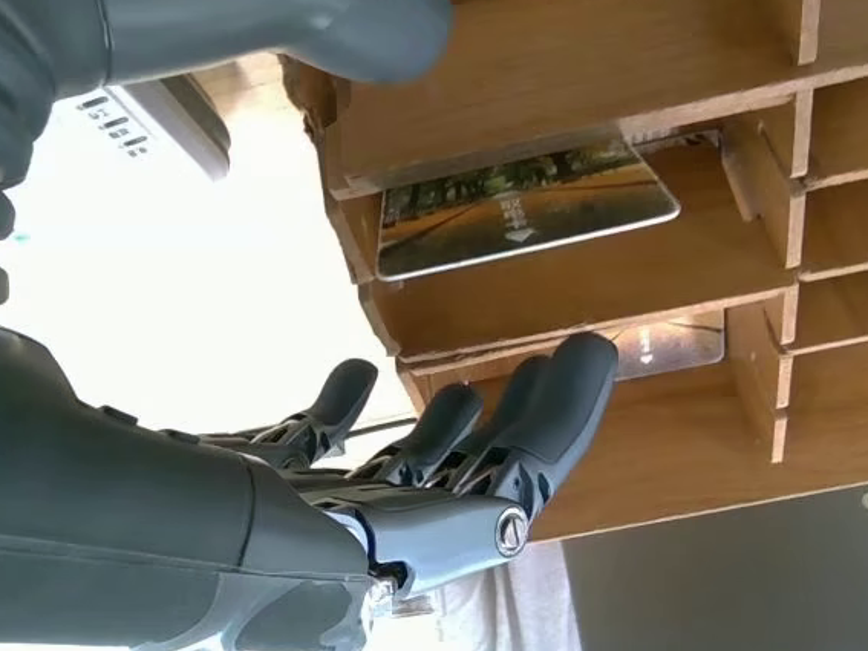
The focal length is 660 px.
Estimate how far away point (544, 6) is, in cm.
16.8
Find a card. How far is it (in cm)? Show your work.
Pixel: (570, 196)
Edge pixels: (380, 238), (655, 177)
Size in the image = √((655 − 380)² + (238 − 177)²) = 282 px
Actual size ≈ 5.6 cm
Depth = focal length × actual size ÷ size in the image = 660 × 5.6 ÷ 282 = 13.1 cm
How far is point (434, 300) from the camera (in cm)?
19.1
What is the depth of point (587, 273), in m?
0.185
